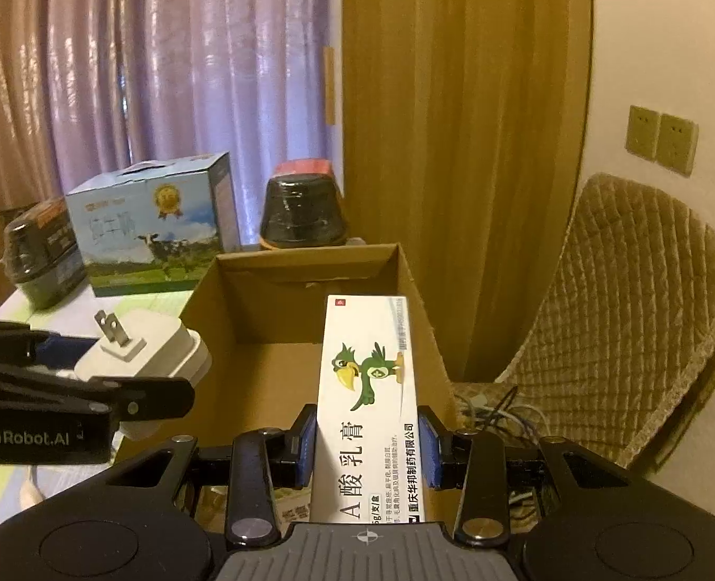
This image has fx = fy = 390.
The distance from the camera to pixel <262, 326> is 0.485 m.
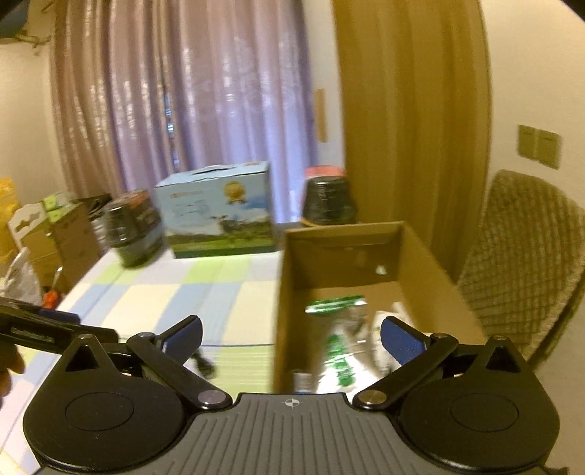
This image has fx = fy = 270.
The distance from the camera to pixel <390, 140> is 0.693 m.
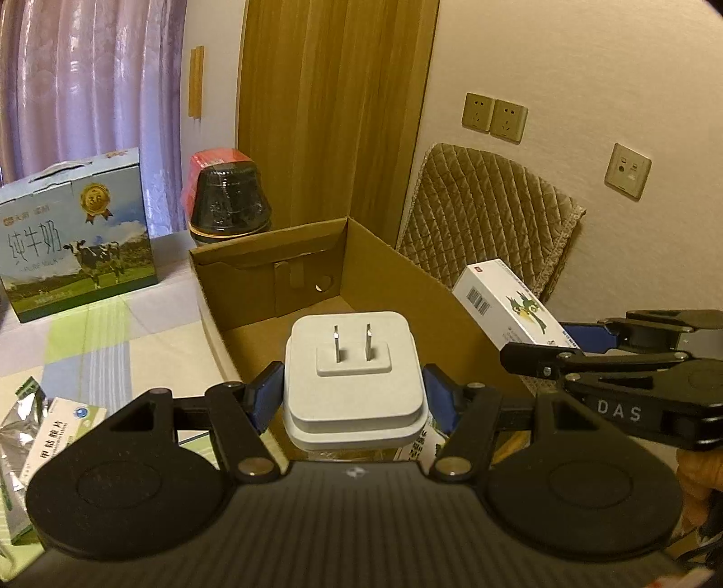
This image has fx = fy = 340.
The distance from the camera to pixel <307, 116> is 0.659 m.
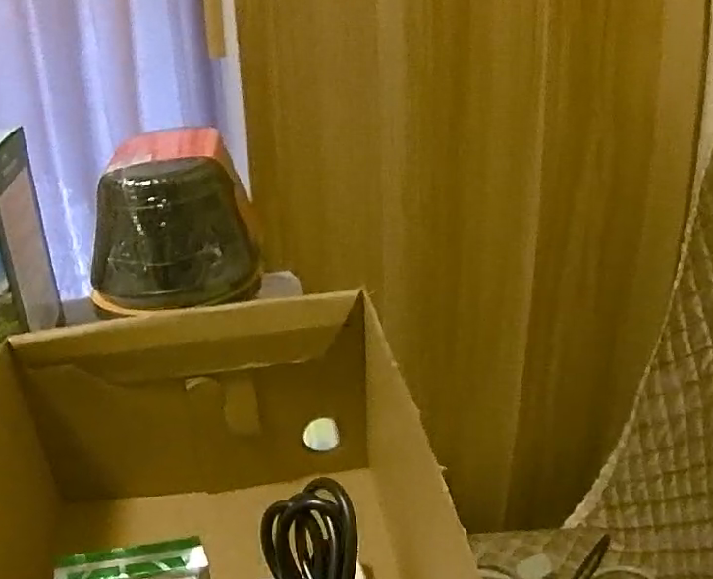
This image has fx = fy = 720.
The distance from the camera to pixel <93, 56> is 1.372 m.
